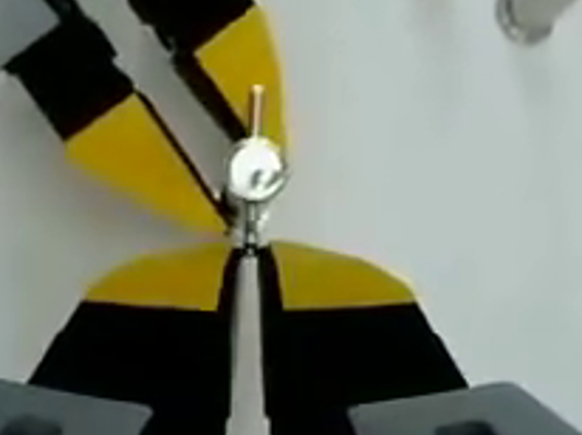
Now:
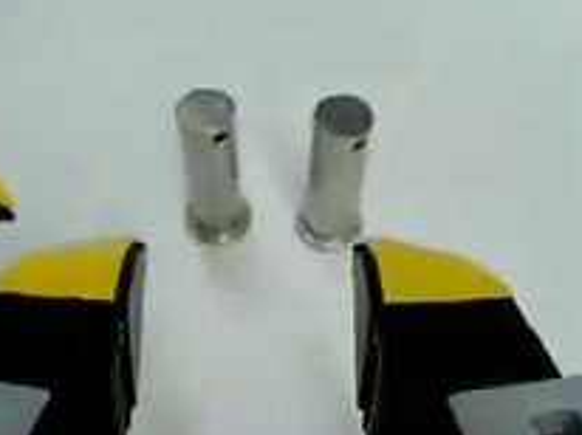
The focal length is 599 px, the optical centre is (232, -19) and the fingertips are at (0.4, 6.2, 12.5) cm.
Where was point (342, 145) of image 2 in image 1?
out of view
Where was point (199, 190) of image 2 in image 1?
out of view
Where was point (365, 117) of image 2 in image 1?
out of view
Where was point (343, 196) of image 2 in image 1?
out of view
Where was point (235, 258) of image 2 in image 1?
[436, 7]
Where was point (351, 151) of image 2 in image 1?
out of view
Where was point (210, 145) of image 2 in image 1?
out of view
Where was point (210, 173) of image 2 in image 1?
out of view
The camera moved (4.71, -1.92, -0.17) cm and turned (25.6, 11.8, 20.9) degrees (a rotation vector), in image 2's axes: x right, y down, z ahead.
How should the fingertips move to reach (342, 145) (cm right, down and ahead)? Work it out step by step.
In image 1: out of view, so can't triangulate
Depth by eye ~ 17.5 cm
Right of the camera ~ 3.3 cm
Down from the camera ~ 5.0 cm
From the fingertips = (right, down, depth) - fingertips = (3.3, 5.0, 17.5) - (0.4, 6.2, 12.5) = (2.9, -1.2, 5.0) cm
Between the fingers? no
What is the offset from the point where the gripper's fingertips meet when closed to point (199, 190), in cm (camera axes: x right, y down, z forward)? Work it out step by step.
In image 1: out of view, so can't triangulate
Depth by eye ~ 19.8 cm
Right of the camera ~ -1.2 cm
Down from the camera ~ 7.2 cm
From the fingertips = (right, down, depth) - fingertips = (-1.2, 7.2, 19.8) - (0.4, 6.2, 12.5) = (-1.6, 1.0, 7.3) cm
Between the fingers? no
